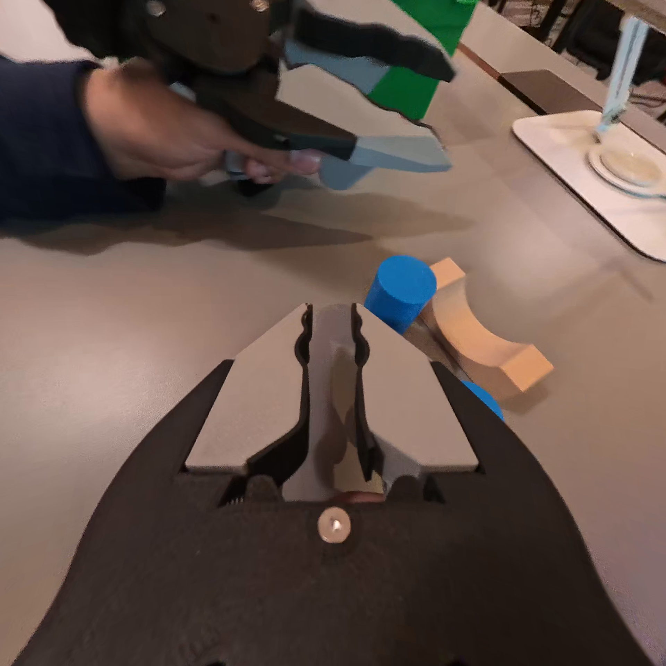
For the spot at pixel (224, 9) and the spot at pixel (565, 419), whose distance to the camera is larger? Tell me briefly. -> Looks like the spot at pixel (565, 419).
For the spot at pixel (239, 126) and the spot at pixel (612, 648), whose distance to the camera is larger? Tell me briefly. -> Looks like the spot at pixel (239, 126).
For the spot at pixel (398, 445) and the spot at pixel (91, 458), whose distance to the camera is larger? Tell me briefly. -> Looks like the spot at pixel (91, 458).
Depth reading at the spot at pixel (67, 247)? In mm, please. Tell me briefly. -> I'd say 195 mm.
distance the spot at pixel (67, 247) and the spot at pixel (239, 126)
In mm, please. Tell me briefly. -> Roughly 162 mm in a straight line.
